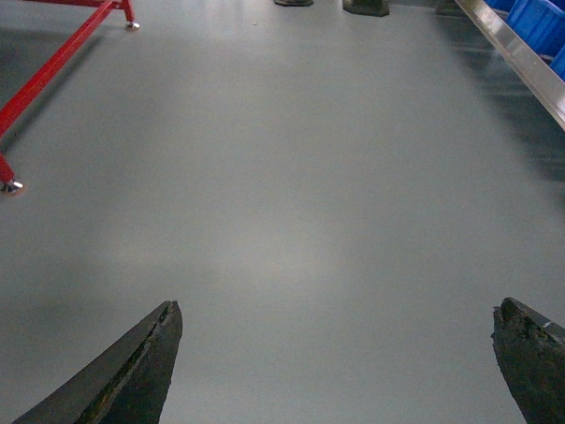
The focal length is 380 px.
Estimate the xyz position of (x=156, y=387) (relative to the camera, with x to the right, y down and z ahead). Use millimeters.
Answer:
(-28, 40, 85)

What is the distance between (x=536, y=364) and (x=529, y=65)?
73.38 inches

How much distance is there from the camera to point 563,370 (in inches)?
2.87

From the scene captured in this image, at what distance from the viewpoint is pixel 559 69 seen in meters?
1.423

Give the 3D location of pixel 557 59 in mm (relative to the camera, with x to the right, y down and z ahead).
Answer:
(1053, -584, 1437)

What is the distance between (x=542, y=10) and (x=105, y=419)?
2093 mm

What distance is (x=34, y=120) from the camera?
1.582 meters

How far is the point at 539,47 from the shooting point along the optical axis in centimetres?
156.2

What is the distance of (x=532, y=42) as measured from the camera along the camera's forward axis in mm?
1608

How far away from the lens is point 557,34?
1.508m

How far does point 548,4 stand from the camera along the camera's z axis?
5.032 feet

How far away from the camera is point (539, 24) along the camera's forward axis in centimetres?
158.8

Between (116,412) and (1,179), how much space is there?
5.065ft

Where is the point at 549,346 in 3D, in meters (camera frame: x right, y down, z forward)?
(0.055, 0.028, 0.076)

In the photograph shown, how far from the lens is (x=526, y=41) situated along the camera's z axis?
1.643 m
